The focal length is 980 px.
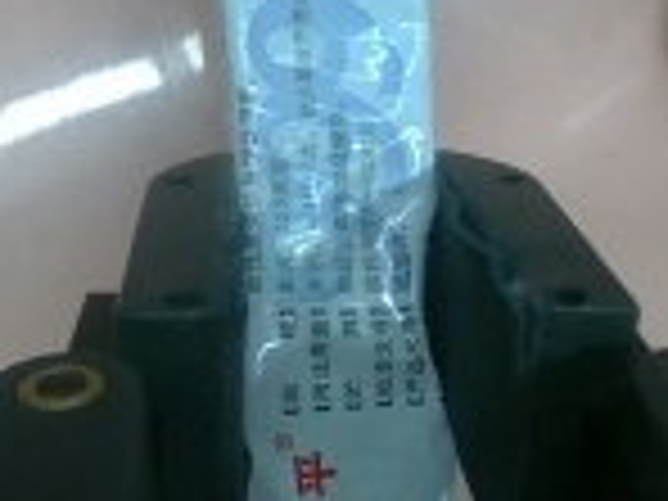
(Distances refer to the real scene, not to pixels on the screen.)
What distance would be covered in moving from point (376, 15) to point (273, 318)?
0.102ft

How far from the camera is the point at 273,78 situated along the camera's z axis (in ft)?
0.315

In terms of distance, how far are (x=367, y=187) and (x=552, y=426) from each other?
0.030 m

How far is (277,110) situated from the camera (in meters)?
0.096

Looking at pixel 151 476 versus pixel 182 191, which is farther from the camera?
pixel 182 191

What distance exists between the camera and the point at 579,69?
0.450 feet

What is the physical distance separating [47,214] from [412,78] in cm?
5.5

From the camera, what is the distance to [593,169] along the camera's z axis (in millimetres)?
135

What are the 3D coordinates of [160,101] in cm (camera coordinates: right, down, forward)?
(-2.3, -2.0, 13.2)

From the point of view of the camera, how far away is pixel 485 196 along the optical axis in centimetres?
10.1

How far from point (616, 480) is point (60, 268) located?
0.251ft

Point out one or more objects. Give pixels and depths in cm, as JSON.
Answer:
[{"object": "ointment tube", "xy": [336, 214], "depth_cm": 9.7}]

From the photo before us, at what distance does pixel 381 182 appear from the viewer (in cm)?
9.8

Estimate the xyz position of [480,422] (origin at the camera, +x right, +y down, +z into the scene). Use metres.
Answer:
(0.013, 0.016, 0.089)

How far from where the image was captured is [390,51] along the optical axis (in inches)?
3.84

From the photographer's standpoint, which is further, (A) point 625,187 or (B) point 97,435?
(A) point 625,187

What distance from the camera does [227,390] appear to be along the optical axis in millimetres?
85

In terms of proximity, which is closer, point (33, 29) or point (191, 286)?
point (191, 286)
